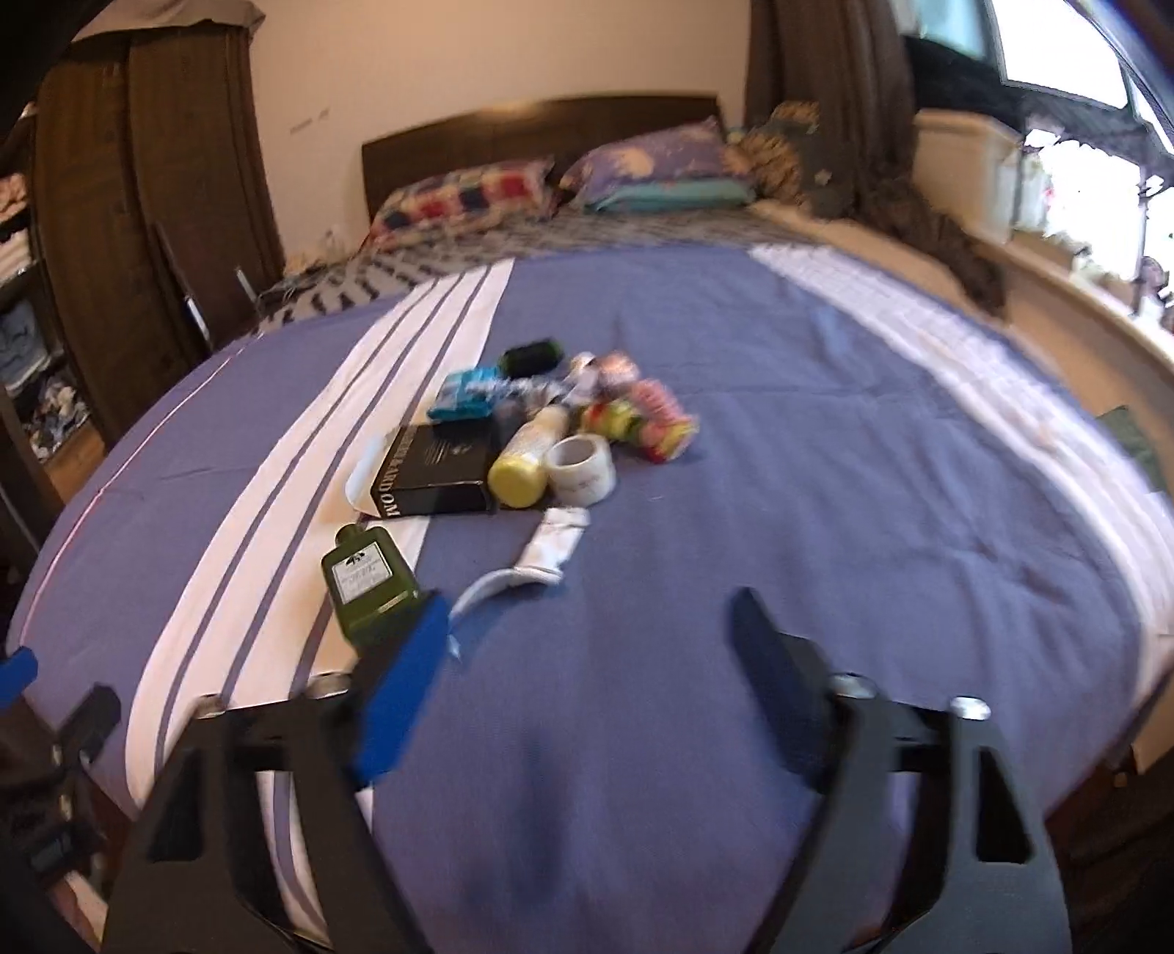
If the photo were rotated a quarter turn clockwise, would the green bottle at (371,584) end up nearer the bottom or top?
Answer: top
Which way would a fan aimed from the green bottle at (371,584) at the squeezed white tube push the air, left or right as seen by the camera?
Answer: right
